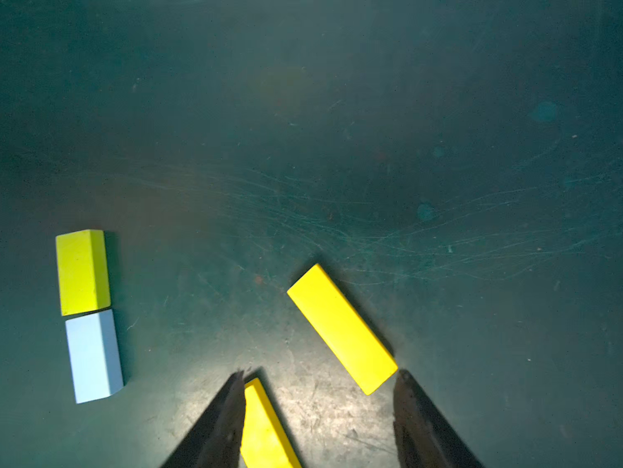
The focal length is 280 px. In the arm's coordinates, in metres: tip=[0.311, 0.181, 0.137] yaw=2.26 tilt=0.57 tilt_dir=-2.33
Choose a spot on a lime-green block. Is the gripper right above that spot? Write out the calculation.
Lime-green block: pixel (82, 271)
Spot straight below the gripper: (325, 330)
Error right in the image ≈ -0.193 m
Error up in the image ≈ 0.039 m
Image right, in the arm's axes = (cos(yaw), sin(yaw)) = (cos(2.26), sin(2.26)) = (-0.636, 0.772)
Image up, in the arm's axes = (-sin(yaw), cos(yaw)) = (-0.772, -0.636)
Move = error right × image right + error up × image up = -0.193 × (-0.636, 0.772) + 0.039 × (-0.772, -0.636) = (0.093, -0.174) m
Target = tip + move = (0.311, 0.181) + (0.093, -0.174) = (0.404, 0.007) m
Distance to move = √(0.093² + (-0.174)²) = 0.197 m
Lined up (within 0.02 m)? 0.197 ≥ 0.02, so no
